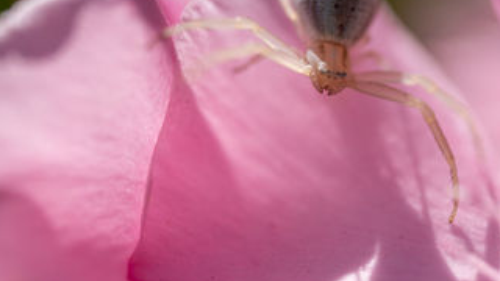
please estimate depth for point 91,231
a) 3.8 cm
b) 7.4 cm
b
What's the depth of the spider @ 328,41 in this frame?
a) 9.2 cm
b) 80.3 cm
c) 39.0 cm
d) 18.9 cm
a
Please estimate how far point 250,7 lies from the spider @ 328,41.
1.0 cm
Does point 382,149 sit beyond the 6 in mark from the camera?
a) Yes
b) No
b
